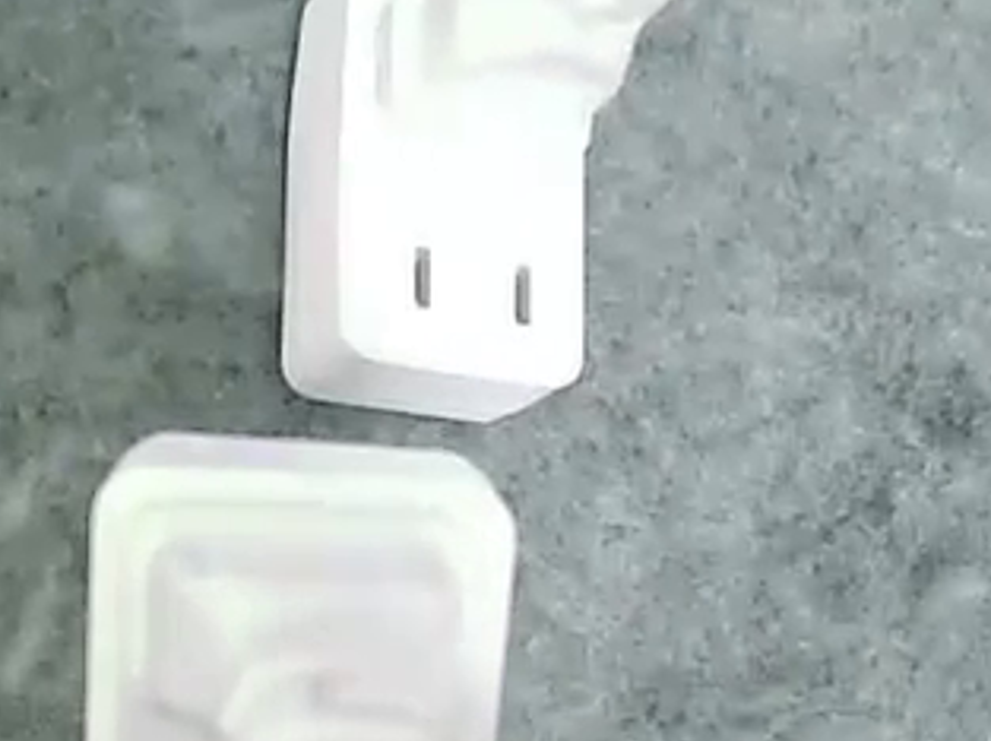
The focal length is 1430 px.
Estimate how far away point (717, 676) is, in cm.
17.7
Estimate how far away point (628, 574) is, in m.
0.175
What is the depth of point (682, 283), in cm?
18.1
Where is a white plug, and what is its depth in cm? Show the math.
Position in the image: (460, 71)
Edge pixels: (297, 59), (583, 164)
Span in pixels = sqrt((583 - 297)^2 + (164 - 59)^2) = 305 px
Actual span: about 3.4 cm
Depth = focal length * actual span / span in pixels = 1430 * 3.4 / 305 = 15.9 cm
